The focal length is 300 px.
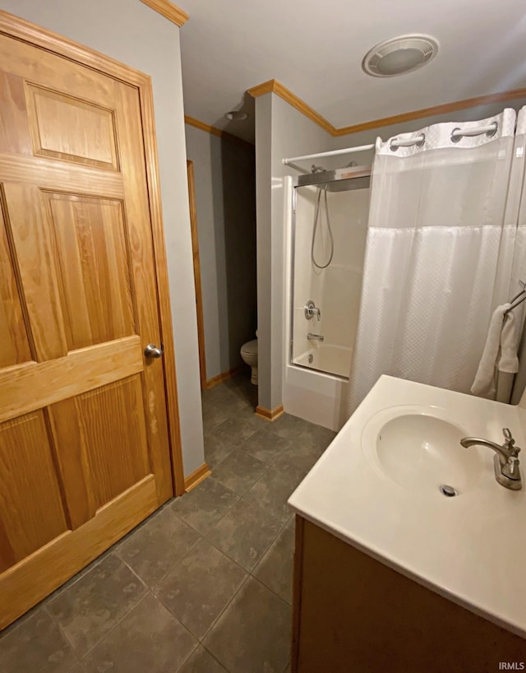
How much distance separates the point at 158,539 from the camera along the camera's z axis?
147 centimetres

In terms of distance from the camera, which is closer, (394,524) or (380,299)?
(394,524)

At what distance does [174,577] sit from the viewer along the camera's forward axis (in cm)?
130

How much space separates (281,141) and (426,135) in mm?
904

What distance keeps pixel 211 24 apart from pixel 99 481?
2161 millimetres

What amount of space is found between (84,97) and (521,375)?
216 cm

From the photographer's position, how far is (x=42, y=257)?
1037 mm

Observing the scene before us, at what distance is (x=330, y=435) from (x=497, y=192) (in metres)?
1.79

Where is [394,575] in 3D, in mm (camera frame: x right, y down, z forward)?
(265, 483, 601)

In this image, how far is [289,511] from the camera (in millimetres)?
1630

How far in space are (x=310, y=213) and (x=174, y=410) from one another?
73.4 inches

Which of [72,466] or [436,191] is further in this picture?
[436,191]

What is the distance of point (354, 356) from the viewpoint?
1.99 metres

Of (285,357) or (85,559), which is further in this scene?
(285,357)

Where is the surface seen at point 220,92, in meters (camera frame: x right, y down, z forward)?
(-0.28, -1.62, 1.97)

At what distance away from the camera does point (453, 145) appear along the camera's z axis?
153 cm

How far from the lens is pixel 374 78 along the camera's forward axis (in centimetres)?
184

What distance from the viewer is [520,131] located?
4.48 feet

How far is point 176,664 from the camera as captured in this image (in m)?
1.03

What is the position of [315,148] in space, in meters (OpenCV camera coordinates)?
(0.43, -1.53, 2.43)

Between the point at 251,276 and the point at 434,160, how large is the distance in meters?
2.09

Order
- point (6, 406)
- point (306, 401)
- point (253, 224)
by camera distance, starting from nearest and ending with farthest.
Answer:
point (6, 406) < point (306, 401) < point (253, 224)

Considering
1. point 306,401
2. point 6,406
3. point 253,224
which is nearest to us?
point 6,406
